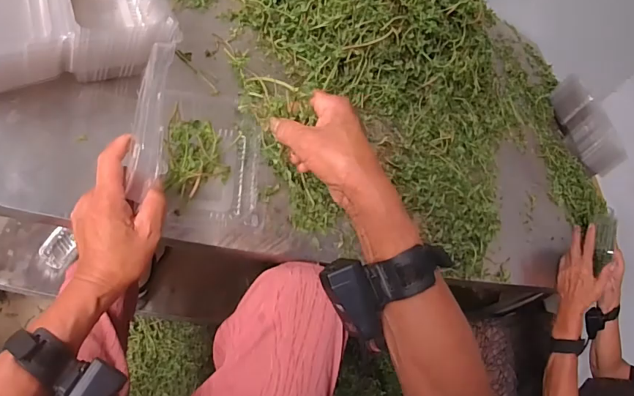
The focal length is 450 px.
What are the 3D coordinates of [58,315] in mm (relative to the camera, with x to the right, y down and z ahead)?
(-199, 96, 305)

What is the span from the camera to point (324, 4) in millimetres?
638

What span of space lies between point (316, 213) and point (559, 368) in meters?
0.543

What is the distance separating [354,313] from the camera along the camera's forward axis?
36.6 cm

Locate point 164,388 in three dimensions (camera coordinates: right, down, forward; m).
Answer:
(-0.362, 0.487, 1.018)

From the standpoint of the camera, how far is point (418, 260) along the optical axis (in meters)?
0.356

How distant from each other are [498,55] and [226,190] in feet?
3.054

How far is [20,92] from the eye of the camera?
39.8cm

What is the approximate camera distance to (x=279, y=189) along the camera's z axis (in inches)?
20.13

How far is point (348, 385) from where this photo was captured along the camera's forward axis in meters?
1.312

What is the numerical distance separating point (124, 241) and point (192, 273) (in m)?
0.694

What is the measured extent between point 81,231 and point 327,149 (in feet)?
0.710

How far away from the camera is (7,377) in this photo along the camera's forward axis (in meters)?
0.261

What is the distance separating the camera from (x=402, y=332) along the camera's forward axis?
1.216 feet

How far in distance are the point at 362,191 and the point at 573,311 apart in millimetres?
571

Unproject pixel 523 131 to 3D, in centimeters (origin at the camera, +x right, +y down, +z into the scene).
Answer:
(47.4, -14.0, 93.2)

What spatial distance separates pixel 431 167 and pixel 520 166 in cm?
32.9

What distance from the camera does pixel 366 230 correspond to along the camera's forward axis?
1.198ft
